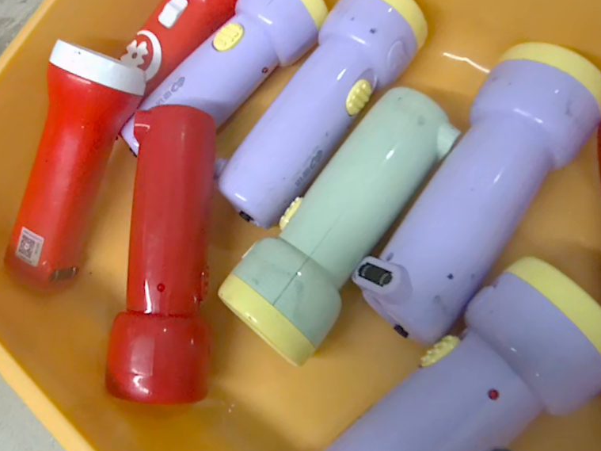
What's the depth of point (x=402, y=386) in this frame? ~216mm
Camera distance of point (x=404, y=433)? ~206mm
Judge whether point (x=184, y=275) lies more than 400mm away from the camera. no
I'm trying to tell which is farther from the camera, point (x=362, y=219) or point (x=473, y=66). point (x=473, y=66)
